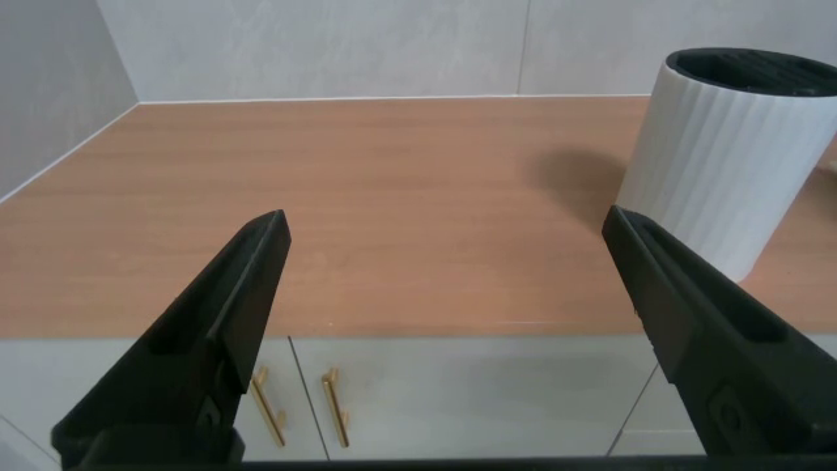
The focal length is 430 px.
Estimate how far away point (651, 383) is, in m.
0.47
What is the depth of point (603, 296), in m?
0.41
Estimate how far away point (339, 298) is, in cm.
40.9
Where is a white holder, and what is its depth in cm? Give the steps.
Pixel: (726, 144)
Edge pixels: (653, 92), (802, 184)
Size in pixels = √((802 − 653)² + (184 − 92)²) = 175 px
Real size ≈ 14.5 cm
Distance = focal length × real size ÷ size in pixels = 430 × 14.5 ÷ 175 = 35.6 cm
